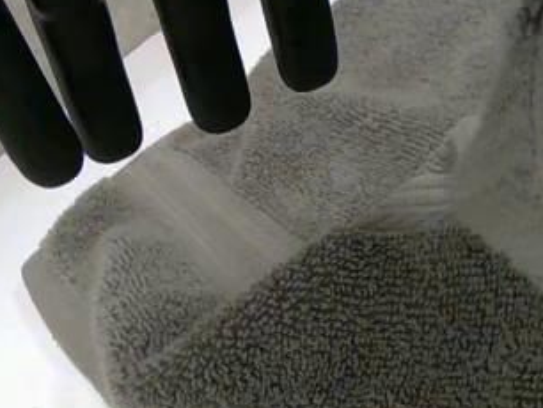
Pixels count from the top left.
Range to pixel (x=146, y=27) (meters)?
0.705 m.

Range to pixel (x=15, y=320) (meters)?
0.347 m.

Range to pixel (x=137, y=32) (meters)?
0.702 m.

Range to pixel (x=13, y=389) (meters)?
0.295 m.

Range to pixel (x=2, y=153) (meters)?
0.669 m.

